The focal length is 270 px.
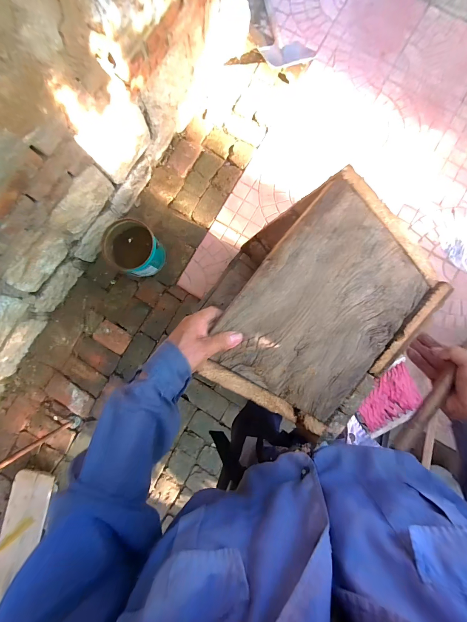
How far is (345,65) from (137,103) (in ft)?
4.039

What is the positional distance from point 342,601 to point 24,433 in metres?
1.768

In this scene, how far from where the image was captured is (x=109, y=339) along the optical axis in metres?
1.441

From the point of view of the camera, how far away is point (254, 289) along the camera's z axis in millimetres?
410

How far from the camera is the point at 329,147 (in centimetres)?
149.6

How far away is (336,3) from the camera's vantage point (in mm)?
1582

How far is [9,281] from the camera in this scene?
108.6 cm

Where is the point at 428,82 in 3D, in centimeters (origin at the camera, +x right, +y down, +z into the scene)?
(106.9, -125.6, 146.1)

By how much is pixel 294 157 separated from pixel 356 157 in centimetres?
34.1

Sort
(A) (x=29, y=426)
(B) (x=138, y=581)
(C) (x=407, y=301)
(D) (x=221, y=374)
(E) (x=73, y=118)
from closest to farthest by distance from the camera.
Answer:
(B) (x=138, y=581), (D) (x=221, y=374), (C) (x=407, y=301), (E) (x=73, y=118), (A) (x=29, y=426)

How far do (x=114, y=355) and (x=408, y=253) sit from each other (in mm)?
1401

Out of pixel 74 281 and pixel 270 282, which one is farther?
pixel 74 281

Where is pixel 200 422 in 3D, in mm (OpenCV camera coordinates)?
(-167, 573, 1369)

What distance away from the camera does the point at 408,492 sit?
0.272 meters

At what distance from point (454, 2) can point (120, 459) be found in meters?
2.618

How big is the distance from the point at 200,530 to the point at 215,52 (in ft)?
6.471

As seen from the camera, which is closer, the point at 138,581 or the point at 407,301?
the point at 138,581

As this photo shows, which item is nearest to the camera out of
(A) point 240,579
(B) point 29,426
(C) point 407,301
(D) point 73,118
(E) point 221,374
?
(A) point 240,579

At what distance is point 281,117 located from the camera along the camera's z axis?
1500mm

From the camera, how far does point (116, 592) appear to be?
0.237m

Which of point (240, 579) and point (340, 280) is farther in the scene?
point (340, 280)

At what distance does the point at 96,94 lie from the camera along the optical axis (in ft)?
3.035

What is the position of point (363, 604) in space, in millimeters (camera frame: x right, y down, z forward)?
(83, 188, 170)
